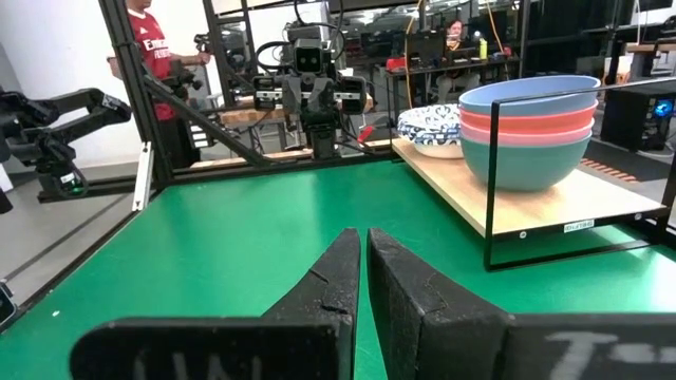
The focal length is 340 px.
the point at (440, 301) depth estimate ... 6.3 cm.
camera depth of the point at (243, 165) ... 79.6 cm.
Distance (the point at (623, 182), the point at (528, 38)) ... 234.2 cm.
